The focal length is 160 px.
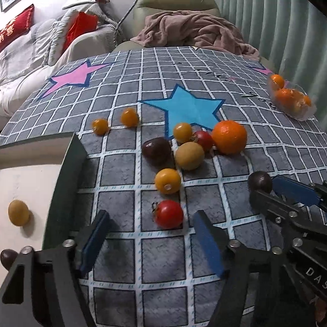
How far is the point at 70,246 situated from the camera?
0.206ft

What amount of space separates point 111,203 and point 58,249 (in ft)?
0.233

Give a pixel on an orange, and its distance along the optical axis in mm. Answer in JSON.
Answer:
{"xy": [229, 137], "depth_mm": 142}

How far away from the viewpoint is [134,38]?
0.665m

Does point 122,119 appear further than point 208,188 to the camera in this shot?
Yes

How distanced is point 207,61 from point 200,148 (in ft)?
1.132

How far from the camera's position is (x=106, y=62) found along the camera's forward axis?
0.350 meters

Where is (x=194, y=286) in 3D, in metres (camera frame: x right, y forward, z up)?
(0.026, 0.089, -0.093)

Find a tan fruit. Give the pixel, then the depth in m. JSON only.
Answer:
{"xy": [189, 156], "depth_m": 0.137}

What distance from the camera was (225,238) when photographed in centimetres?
8.0

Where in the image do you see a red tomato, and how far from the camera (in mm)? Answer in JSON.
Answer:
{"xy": [168, 214], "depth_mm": 108}

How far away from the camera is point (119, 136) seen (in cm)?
17.5

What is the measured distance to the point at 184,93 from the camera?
9.13 inches

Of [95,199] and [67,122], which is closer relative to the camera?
[95,199]

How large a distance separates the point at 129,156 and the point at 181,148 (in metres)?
0.055

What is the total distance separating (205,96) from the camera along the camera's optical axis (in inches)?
9.04

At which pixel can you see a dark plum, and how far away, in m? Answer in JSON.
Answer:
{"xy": [156, 151], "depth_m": 0.141}

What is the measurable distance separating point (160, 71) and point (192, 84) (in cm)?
8.2

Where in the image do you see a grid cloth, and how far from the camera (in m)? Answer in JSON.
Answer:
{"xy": [124, 253], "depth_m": 0.104}

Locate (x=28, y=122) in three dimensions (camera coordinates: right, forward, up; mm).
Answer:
(-262, 210, 87)

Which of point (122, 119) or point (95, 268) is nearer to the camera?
point (95, 268)

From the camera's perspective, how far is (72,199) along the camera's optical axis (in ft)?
0.386

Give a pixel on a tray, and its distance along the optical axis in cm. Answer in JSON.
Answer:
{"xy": [66, 181], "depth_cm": 11.0}
